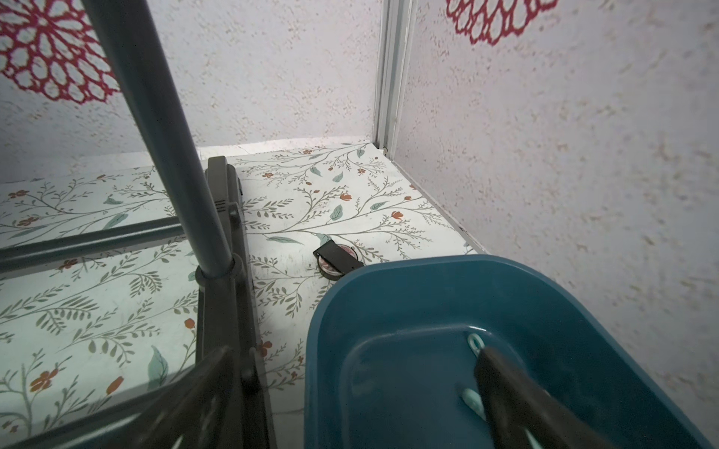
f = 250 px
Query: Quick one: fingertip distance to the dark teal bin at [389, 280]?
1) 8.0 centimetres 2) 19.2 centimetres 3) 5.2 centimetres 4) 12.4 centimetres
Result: 1
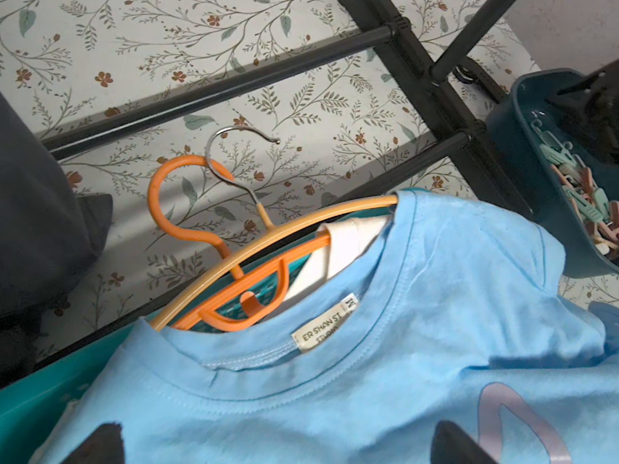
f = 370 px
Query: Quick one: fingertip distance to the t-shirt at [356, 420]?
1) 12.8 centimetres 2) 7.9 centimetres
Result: 1
